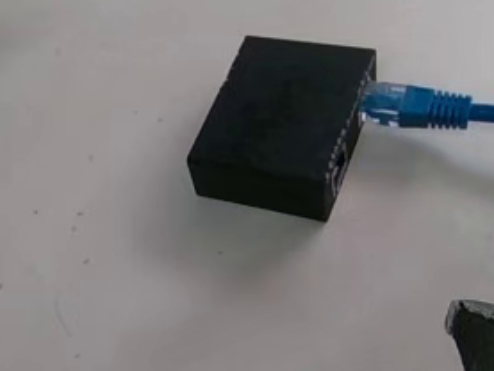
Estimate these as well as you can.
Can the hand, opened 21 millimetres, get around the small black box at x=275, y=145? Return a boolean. false
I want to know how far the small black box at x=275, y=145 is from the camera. 208 millimetres.
